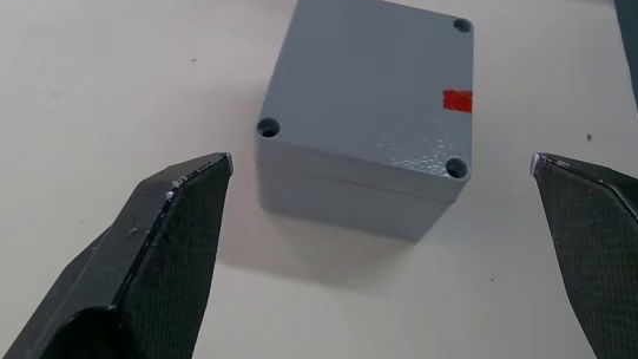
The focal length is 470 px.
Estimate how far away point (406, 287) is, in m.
0.179
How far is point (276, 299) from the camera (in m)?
0.172
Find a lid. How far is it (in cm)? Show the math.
Pixel: (368, 80)
Edges: (273, 70), (470, 114)
Size in pixels = sqrt((470 - 273)^2 + (114 - 70)^2) = 202 px
Real size: about 7.0 cm
Distance = focal length * real size / size in pixels = 470 * 7.0 / 202 = 16.3 cm
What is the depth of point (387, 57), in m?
0.172
